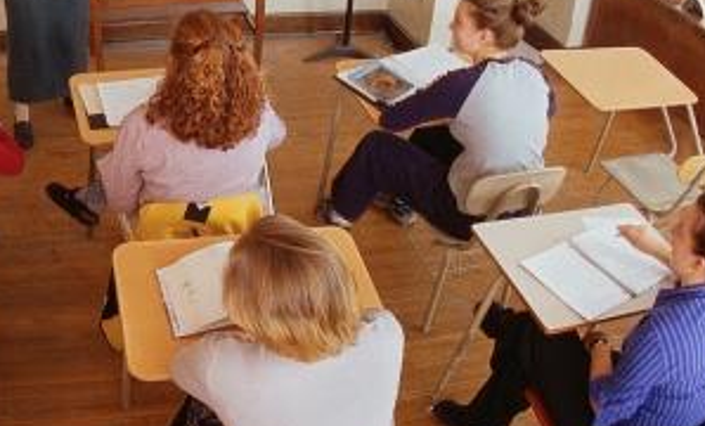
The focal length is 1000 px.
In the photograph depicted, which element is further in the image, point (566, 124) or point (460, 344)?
point (566, 124)

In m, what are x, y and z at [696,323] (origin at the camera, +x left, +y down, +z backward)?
(-0.76, 0.25, -2.41)

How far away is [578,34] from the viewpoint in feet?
19.2

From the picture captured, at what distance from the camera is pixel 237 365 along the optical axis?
6.38 ft

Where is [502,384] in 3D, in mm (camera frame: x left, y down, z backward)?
(-432, 507, -3065)

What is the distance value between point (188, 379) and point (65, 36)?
9.46ft

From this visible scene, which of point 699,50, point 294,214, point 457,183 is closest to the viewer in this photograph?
point 457,183

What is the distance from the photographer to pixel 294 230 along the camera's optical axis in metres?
1.98

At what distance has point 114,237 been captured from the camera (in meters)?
4.00

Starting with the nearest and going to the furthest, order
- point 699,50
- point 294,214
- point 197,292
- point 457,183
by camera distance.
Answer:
point 197,292
point 457,183
point 294,214
point 699,50

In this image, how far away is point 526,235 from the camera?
294 centimetres

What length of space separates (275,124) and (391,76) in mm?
764

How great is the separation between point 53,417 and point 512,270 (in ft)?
5.00

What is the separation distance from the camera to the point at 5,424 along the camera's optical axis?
310 cm

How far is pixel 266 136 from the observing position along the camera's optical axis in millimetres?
2906

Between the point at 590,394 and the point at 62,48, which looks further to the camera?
the point at 62,48

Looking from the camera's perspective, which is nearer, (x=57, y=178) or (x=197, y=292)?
(x=197, y=292)

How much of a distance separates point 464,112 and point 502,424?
3.19ft

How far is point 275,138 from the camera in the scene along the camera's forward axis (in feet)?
9.90

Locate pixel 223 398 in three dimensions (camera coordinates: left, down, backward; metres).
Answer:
(0.26, 0.37, -1.97)

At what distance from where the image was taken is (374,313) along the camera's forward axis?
2.12 metres

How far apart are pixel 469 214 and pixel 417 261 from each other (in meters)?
0.73

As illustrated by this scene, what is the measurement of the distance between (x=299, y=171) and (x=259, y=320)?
2.72 meters
